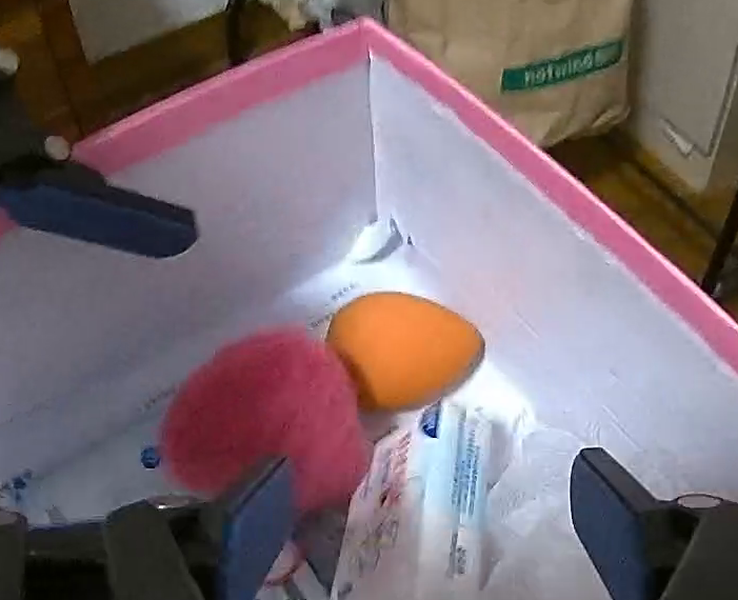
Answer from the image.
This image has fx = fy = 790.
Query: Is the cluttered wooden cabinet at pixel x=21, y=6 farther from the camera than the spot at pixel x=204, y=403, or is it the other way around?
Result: Probably the cluttered wooden cabinet at pixel x=21, y=6.
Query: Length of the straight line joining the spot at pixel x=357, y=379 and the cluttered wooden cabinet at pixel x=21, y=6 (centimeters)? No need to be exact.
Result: Somewhere around 81 centimeters.
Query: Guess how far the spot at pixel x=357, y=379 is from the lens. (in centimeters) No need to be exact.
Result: That's 25 centimeters.
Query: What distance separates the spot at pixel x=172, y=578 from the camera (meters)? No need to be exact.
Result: Roughly 0.09 meters from the viewpoint.
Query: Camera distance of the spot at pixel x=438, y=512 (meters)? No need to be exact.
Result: Approximately 0.20 meters.
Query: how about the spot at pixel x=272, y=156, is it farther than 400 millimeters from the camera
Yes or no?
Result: no
